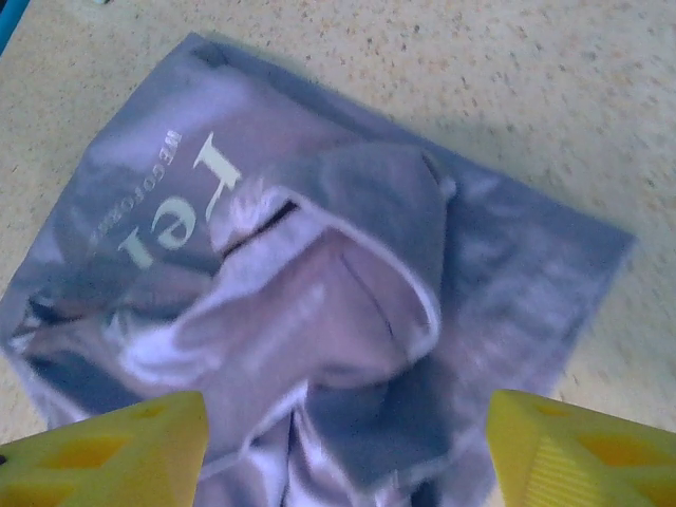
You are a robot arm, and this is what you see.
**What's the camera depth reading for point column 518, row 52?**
193 mm

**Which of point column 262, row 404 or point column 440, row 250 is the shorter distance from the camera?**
point column 440, row 250

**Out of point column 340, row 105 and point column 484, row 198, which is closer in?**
point column 484, row 198

